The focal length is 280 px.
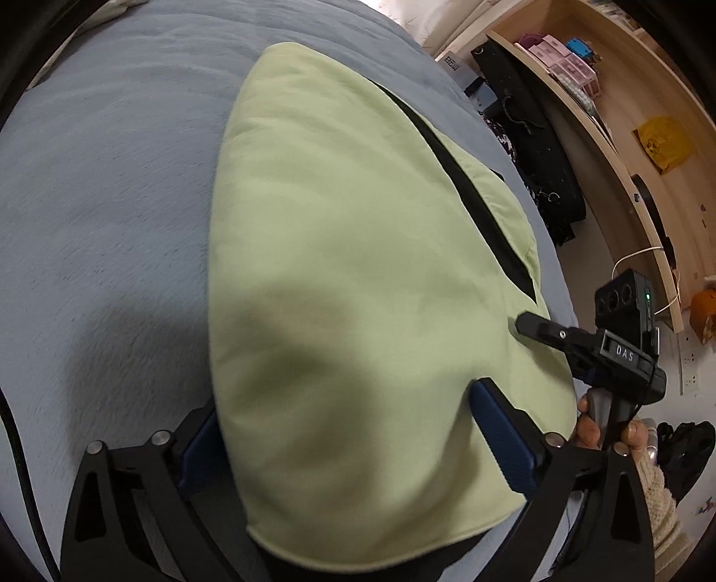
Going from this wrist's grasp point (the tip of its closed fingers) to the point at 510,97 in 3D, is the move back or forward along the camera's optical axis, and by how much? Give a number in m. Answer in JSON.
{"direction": "forward", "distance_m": 0.474}

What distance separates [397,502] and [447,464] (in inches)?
1.13

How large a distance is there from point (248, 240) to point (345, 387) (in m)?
0.053

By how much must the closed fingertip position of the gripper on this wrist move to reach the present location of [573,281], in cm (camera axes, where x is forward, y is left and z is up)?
(65.1, -80.1, 11.6)

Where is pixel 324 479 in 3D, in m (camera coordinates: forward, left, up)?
(0.069, 0.009, -0.052)

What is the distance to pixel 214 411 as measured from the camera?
74 millimetres

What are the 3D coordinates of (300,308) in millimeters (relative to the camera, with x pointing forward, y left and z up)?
(76, 16, -1)

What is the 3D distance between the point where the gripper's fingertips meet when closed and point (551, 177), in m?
0.855

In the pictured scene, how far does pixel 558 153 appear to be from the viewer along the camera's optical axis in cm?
56.6

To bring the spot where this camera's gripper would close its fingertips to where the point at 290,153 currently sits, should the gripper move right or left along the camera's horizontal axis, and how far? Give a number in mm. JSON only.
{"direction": "left", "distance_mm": 27}

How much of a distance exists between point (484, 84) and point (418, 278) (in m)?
1.097

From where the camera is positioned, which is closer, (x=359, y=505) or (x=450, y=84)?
(x=359, y=505)

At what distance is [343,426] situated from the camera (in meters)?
0.074

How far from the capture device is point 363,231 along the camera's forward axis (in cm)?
10.1

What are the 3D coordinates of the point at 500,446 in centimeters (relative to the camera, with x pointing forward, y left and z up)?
(7.6, -5.0, -4.9)

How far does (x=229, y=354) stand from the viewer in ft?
0.234

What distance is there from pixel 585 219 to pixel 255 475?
110.7 cm

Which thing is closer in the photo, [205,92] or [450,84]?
[205,92]

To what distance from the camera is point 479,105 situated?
74.4 cm

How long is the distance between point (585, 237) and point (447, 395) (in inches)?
40.63

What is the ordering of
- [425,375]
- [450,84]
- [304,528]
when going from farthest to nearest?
[450,84] → [425,375] → [304,528]

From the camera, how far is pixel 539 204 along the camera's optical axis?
0.665 m

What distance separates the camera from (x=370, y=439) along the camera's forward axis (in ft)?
0.248

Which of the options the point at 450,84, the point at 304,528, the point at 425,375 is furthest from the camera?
the point at 450,84

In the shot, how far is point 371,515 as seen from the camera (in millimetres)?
69

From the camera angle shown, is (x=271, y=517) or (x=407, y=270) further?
(x=407, y=270)

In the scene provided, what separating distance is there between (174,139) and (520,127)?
0.946 m
